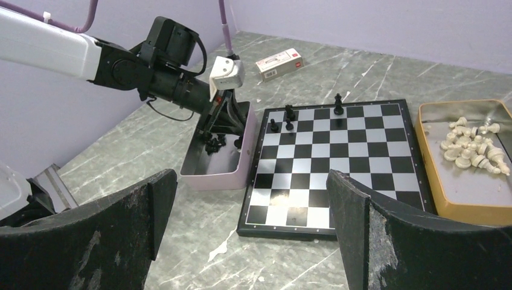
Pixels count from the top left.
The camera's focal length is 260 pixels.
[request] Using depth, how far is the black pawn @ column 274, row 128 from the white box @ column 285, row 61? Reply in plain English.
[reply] About 22cm apart.
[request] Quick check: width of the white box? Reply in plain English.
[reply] 6cm or so.
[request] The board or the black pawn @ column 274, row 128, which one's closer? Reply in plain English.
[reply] The board.
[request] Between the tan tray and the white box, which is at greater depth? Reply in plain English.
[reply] Looks like the white box.
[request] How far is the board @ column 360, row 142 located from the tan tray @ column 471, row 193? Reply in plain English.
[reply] Roughly 17cm in a straight line.
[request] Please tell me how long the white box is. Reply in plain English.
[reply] around 11cm
